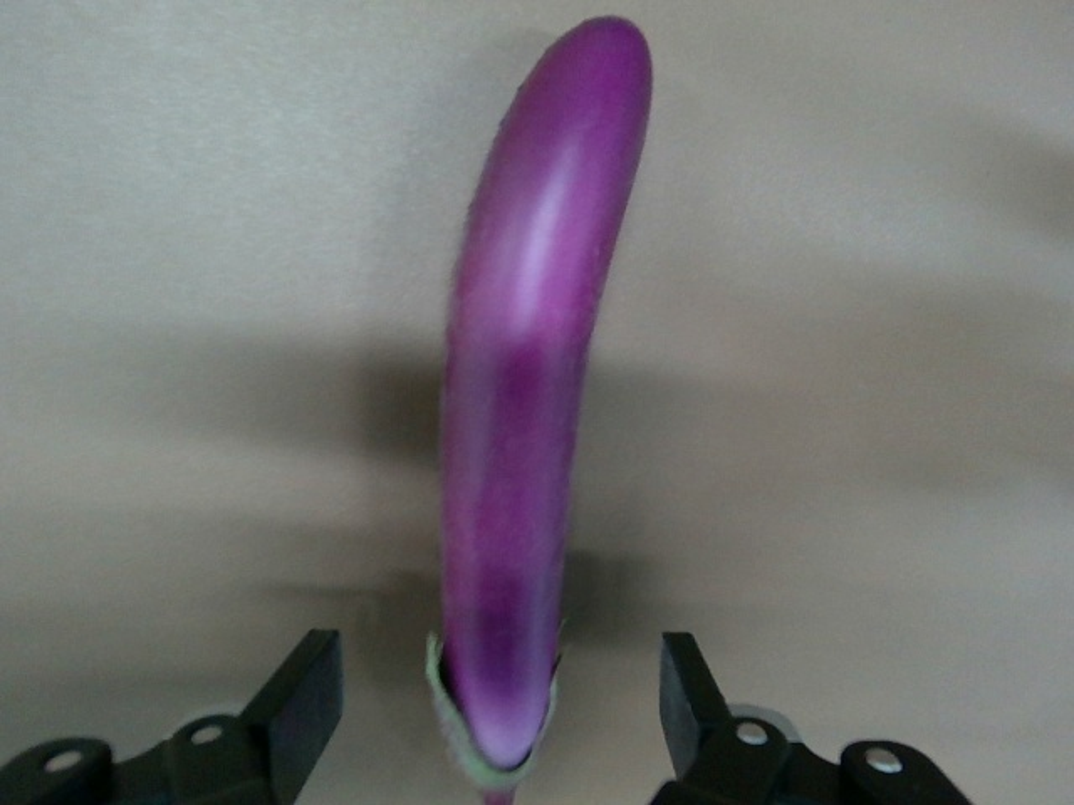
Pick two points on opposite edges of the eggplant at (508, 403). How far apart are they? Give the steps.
Actual size ≈ 3.4 cm
Edges: (444, 392), (578, 415)
Size in pixels = √((578 - 444)² + (415 - 392)²) = 136 px
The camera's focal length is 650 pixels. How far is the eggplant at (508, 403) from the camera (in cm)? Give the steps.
Distance from the camera = focal length × actual size / size in pixels = 650 × 3.4 / 136 = 16.2 cm
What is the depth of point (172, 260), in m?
0.17
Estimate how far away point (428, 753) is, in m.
0.23
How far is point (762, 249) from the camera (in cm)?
21.6
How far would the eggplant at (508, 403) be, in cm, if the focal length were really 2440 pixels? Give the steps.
Distance from the camera = focal length × actual size / size in pixels = 2440 × 3.4 / 136 = 61.0 cm
